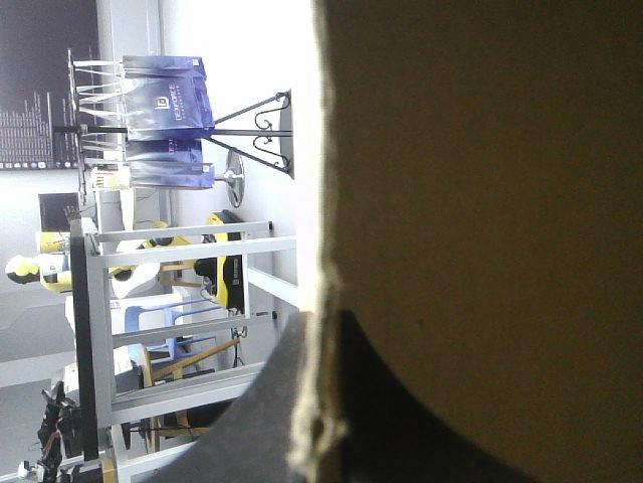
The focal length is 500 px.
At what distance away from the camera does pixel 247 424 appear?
0.073 metres

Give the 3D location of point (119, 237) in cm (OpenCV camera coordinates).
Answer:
(-110.8, 11.8, 279.4)

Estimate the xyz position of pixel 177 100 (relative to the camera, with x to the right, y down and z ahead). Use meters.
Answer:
(-0.663, -0.553, 2.364)

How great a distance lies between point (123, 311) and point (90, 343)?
311.7cm

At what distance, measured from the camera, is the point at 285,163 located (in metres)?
2.895

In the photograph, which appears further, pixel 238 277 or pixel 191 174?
pixel 238 277

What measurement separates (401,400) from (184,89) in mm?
2480

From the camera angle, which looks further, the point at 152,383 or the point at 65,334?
the point at 65,334

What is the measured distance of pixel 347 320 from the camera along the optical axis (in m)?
0.109

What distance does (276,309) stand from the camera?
3133 millimetres

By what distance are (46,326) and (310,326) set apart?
237.41 inches

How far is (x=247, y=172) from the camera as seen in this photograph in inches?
140.96

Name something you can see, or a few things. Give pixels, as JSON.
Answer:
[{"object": "board", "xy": [482, 201]}]

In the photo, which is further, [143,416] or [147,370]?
[147,370]

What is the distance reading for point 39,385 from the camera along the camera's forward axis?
5.179 metres

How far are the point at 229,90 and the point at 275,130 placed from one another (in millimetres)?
947

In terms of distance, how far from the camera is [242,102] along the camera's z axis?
3269mm

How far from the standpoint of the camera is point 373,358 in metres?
0.092
